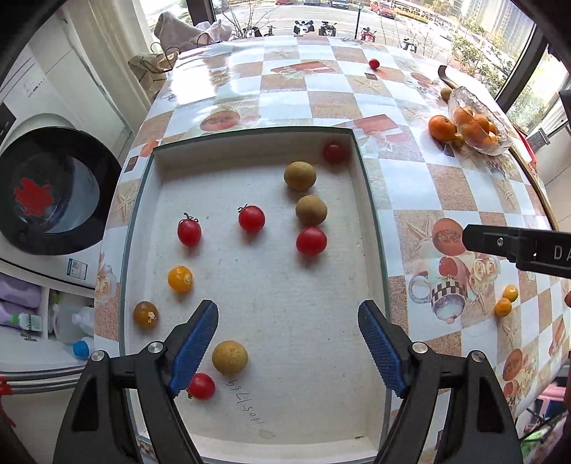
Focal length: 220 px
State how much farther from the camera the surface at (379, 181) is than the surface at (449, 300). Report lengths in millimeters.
39 mm
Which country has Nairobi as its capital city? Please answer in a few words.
Kenya
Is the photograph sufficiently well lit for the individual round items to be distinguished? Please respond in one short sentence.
Yes, the scene is bright and the round items are clearly distinguishable.
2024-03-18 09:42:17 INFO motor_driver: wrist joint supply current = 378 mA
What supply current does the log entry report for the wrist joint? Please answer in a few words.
378 mA
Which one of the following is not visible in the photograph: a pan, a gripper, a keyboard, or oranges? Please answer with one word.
Keyboard
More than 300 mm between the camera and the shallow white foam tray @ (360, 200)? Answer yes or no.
no
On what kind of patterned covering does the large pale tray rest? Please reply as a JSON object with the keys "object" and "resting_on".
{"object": "large pale tray", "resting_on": "checkered tablecloth"}
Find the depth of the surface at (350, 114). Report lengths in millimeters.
237 mm
